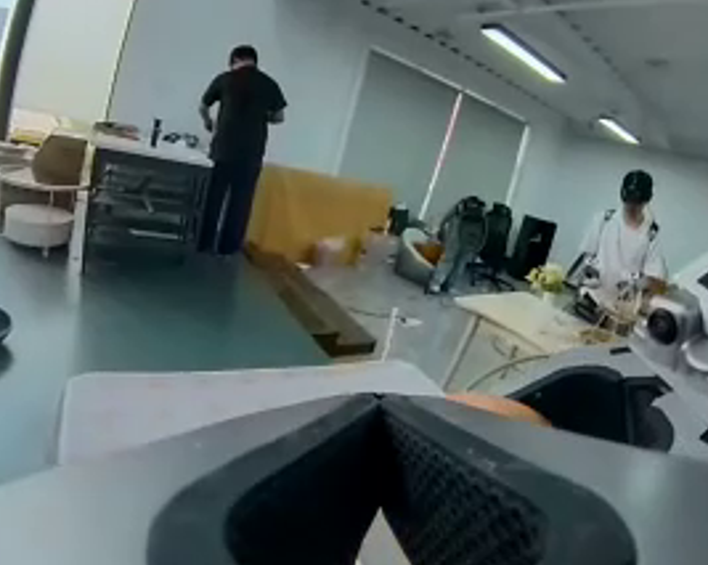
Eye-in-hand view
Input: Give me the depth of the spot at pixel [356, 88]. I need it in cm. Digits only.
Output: 370.6
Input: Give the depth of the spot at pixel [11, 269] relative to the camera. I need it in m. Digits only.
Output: 1.772
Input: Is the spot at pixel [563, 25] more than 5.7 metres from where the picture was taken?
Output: No.
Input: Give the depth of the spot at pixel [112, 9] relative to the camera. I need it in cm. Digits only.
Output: 256.9
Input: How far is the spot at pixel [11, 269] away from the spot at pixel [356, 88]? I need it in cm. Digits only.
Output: 328.9
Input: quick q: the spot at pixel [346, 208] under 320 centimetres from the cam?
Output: No.
